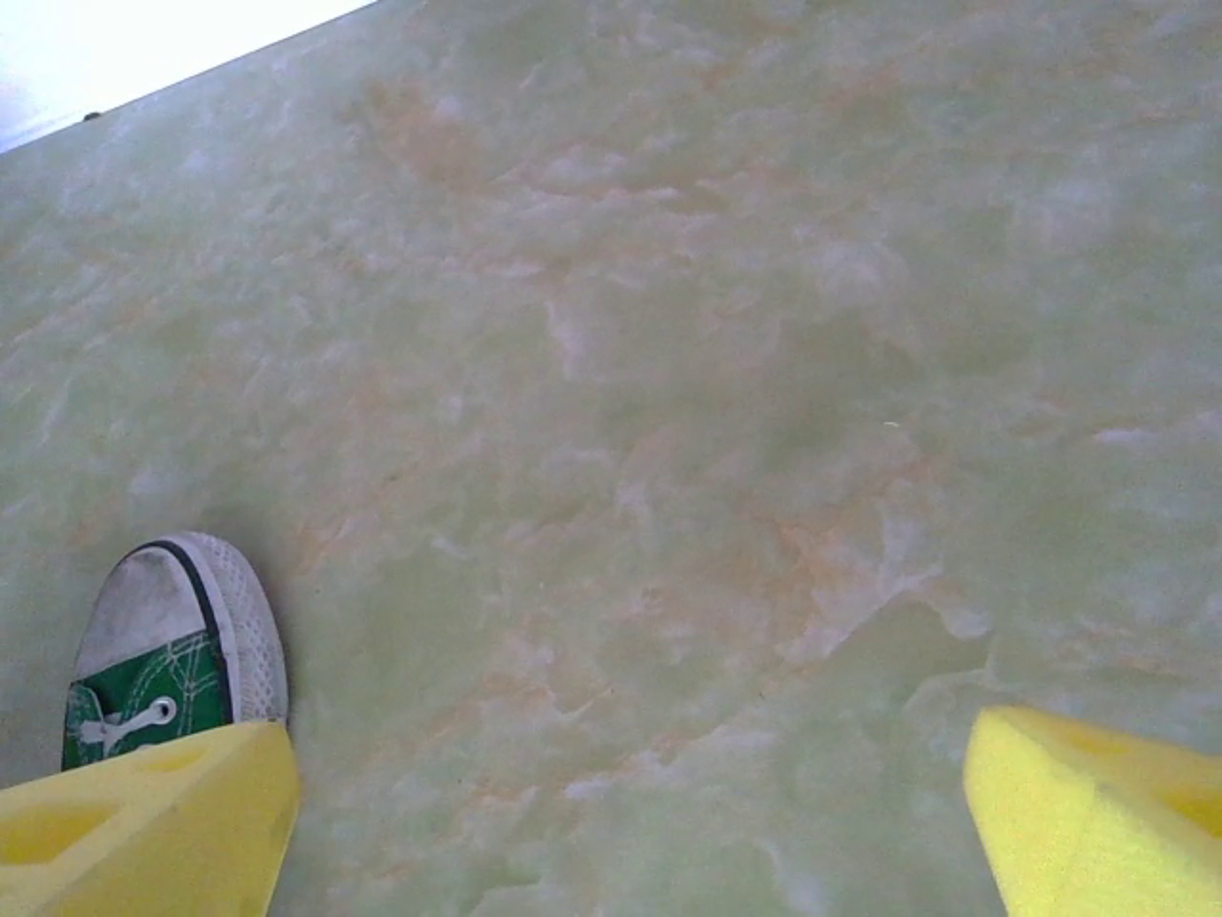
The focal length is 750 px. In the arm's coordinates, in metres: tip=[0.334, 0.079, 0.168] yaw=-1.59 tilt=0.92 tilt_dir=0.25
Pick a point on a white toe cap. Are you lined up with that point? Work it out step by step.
White toe cap: pixel (182, 602)
Going straight down, the gripper lands at: (801, 783)
Offset right in the image ≈ -0.218 m
Offset up in the image ≈ 0.069 m
Image right, in the arm's axes = (cos(yaw), sin(yaw)) = (cos(-1.59), sin(-1.59)) = (-0.019, -1.000)
Image up, in the arm's axes = (-sin(yaw), cos(yaw)) = (1.000, -0.019)
Move = offset right × image right + offset up × image up = -0.218 × (-0.019, -1.000) + 0.069 × (1.000, -0.019) = (0.073, 0.217) m
New position = tip + move = (0.334, 0.079) + (0.073, 0.217) = (0.407, 0.296) m
Length of the move = √(0.073² + 0.217²) = 0.229 m
Lined up (within 0.02 m)? 0.229 ≥ 0.02, so no
